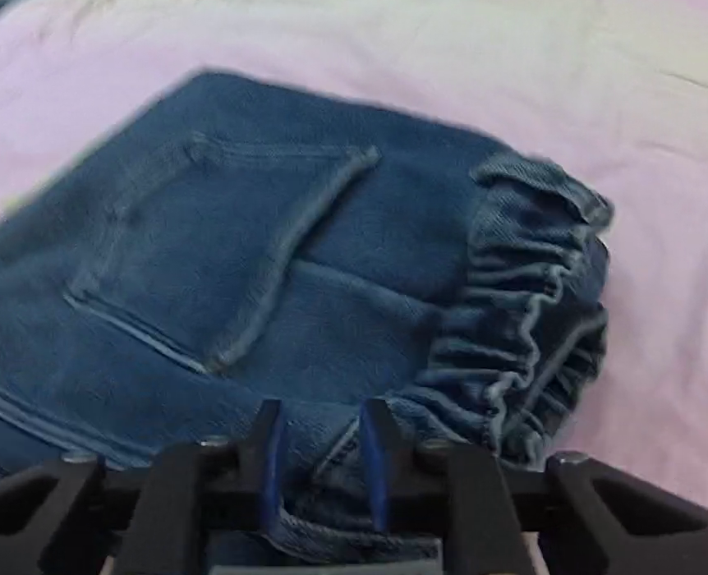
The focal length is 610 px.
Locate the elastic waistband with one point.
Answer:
(530,309)

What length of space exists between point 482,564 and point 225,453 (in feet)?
0.162

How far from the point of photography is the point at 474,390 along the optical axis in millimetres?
157

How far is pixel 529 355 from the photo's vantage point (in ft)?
0.525

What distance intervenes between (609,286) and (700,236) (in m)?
0.059

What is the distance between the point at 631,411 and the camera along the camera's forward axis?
0.703 ft

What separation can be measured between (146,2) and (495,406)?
1.943ft

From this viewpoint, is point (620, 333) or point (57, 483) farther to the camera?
point (620, 333)

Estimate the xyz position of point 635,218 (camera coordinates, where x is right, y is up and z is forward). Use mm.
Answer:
(139, 33, 279)

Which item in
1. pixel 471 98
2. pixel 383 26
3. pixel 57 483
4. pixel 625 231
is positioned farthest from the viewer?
pixel 383 26

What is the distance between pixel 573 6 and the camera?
1.402ft

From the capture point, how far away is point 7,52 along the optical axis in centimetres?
53.4

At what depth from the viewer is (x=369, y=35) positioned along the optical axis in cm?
43.4

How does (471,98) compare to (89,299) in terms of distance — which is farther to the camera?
(471,98)

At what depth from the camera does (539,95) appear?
355mm

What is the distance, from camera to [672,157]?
30.3 cm

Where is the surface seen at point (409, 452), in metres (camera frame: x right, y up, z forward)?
(0.009, -0.028, 0.100)

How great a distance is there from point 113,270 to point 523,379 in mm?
158
